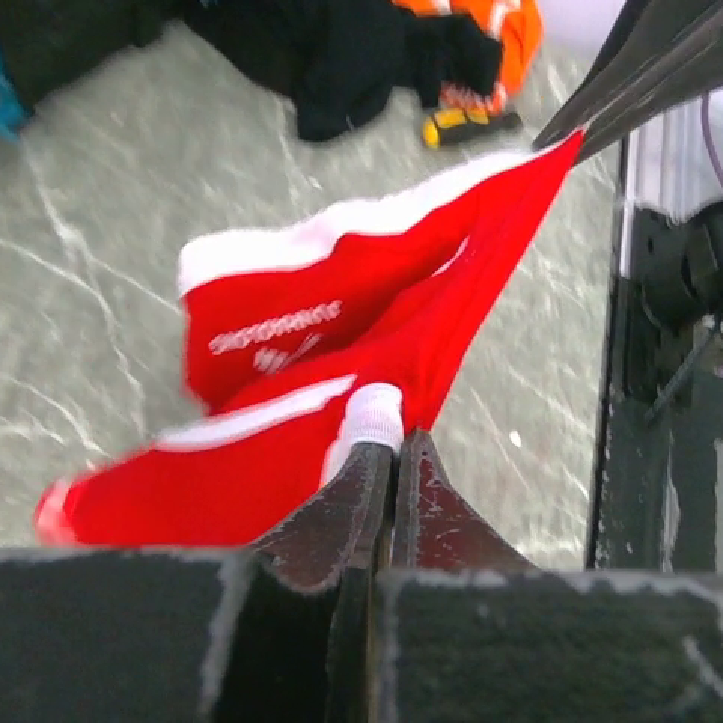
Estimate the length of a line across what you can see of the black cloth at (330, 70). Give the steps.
Physical size ~ 21.7 cm
Opposite edges: (240, 70), (497, 70)
Apparent size = 497 - 240 = 257 px
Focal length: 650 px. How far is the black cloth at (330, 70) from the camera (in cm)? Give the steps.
Depth = focal length * physical size / apparent size = 650 * 21.7 / 257 = 54.9 cm
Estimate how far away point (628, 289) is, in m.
0.603
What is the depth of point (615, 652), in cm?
3.1
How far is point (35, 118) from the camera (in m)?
0.469
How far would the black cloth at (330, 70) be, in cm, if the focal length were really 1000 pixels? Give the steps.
Depth = focal length * physical size / apparent size = 1000 * 21.7 / 257 = 84.4 cm
